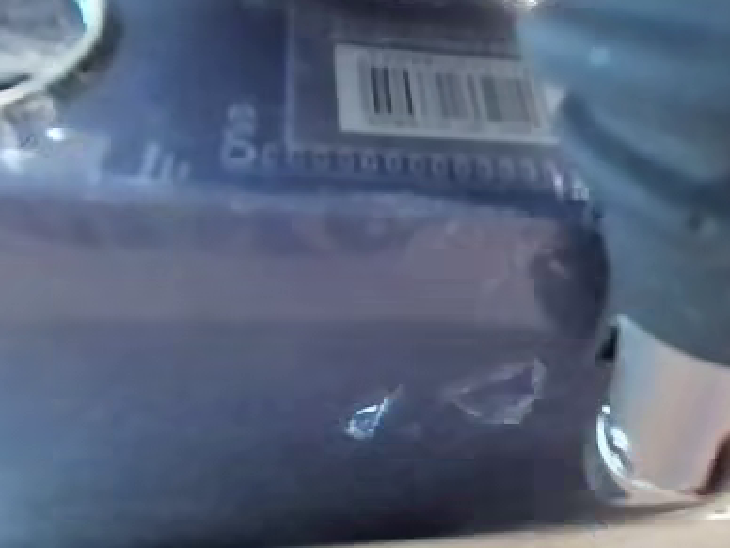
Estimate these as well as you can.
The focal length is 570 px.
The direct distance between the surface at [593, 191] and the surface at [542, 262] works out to 1.4 centimetres.
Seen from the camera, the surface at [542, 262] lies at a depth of 9.1 centimetres.
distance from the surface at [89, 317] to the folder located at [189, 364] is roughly 1.8 centimetres
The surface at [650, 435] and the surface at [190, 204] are 8.0 centimetres apart.
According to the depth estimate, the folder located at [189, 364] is 10.4 centimetres from the camera.
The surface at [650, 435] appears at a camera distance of 8.9 centimetres.
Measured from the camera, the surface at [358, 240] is 8.6 centimetres away.
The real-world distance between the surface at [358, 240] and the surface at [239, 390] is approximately 4.2 centimetres.
